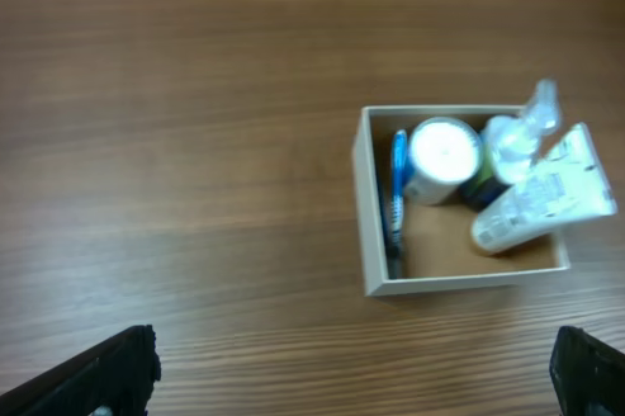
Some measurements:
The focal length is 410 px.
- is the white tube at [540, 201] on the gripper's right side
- Yes.
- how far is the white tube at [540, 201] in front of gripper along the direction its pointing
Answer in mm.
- Looks like 258 mm.
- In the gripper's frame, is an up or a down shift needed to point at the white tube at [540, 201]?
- It's down.
